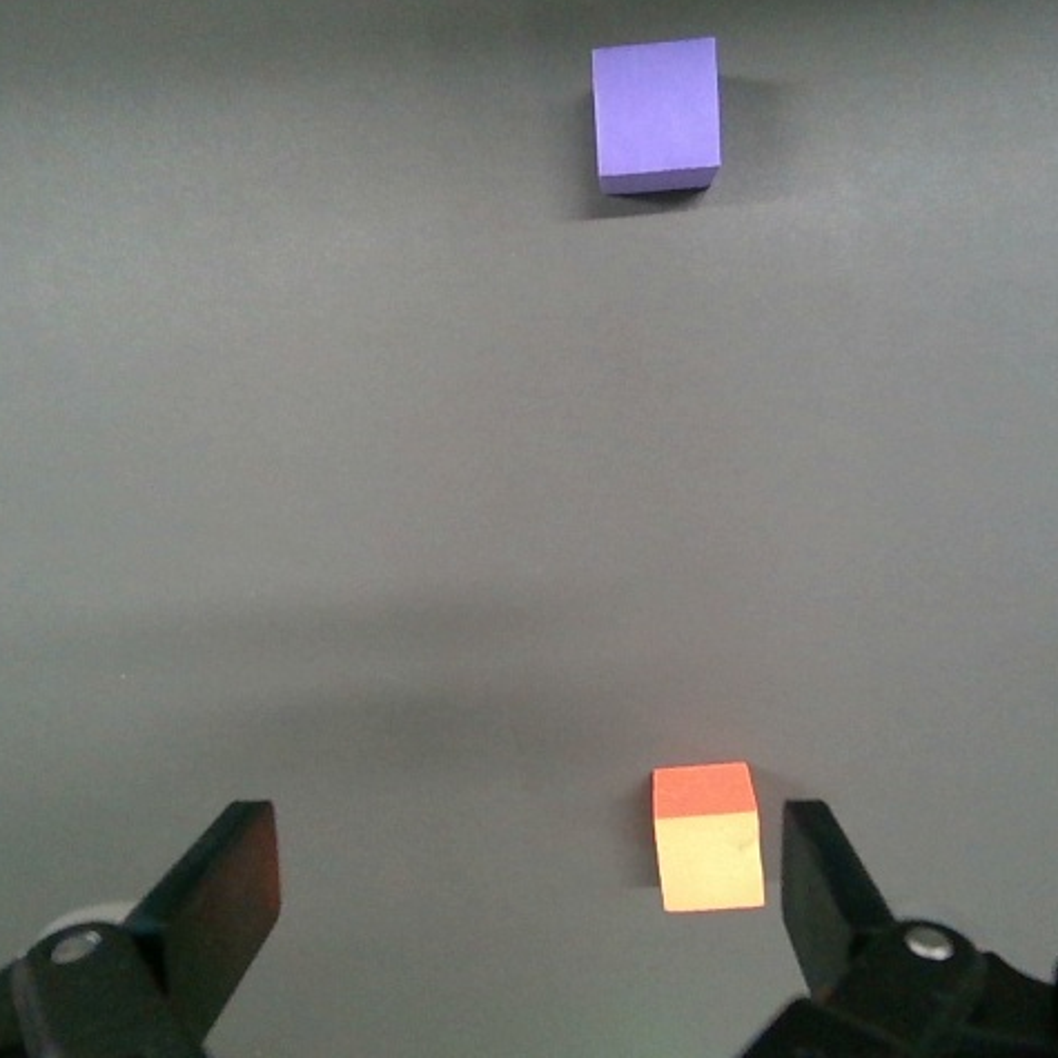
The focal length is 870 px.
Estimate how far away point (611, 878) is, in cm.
58.1
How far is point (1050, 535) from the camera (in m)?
0.509
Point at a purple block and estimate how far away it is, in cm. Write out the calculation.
Location: (655, 90)
Edge pixels: (595, 120), (717, 113)
Span in the image = sqrt((717 - 595)^2 + (120 - 113)^2) = 122 px
Actual span ≈ 6.1 cm
Depth = focal length * actual span / span in the image = 870 * 6.1 / 122 = 43.5 cm
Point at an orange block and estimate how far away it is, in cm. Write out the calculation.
Location: (704, 802)
Edge pixels: (701, 767), (713, 909)
Span in the image = sqrt((713 - 701)^2 + (909 - 767)^2) = 143 px
Actual span ≈ 8.3 cm
Depth = focal length * actual span / span in the image = 870 * 8.3 / 143 = 50.5 cm
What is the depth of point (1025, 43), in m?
0.456
